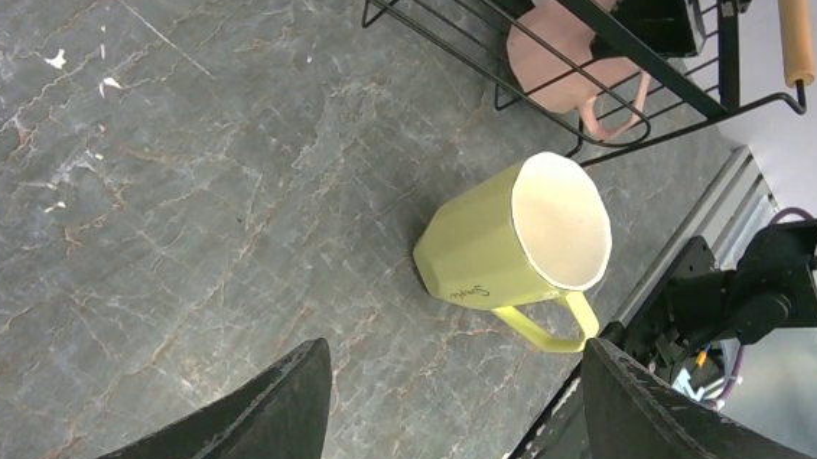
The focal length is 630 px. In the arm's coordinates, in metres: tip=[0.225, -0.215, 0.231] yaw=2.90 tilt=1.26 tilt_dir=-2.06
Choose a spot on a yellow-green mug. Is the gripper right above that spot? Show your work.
Yellow-green mug: at (511, 250)
Spot straight below the gripper: (203, 412)
Gap right in the image ≈ 0.124 m
Gap up in the image ≈ 0.084 m
Image right, in the arm's axes = (cos(yaw), sin(yaw)) = (cos(2.90), sin(2.90)) = (-0.971, 0.239)
Image up, in the arm's axes = (-sin(yaw), cos(yaw)) = (-0.239, -0.971)
Move = gap right × image right + gap up × image up = 0.124 × (-0.971, 0.239) + 0.084 × (-0.239, -0.971) = (-0.140, -0.052) m
Goal = tip + move = (0.225, -0.215) + (-0.140, -0.052) = (0.085, -0.267) m
Distance to move = √((-0.140)² + (-0.052)²) = 0.149 m
Lined up (within 0.02 m)? 0.149 ≥ 0.02, so no
